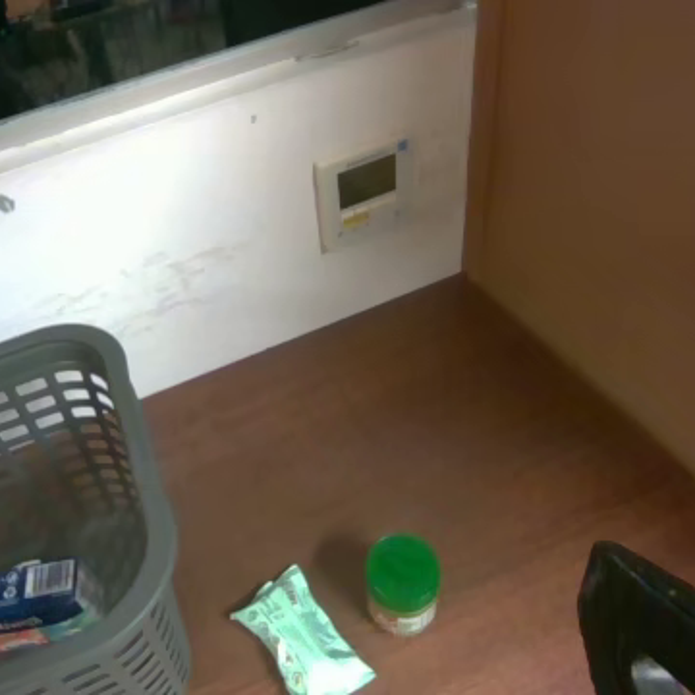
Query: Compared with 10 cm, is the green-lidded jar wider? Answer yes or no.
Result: no
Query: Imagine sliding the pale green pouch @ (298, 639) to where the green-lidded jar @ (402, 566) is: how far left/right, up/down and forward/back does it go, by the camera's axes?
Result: 9.2 cm right, 7.6 cm up, 2.2 cm back
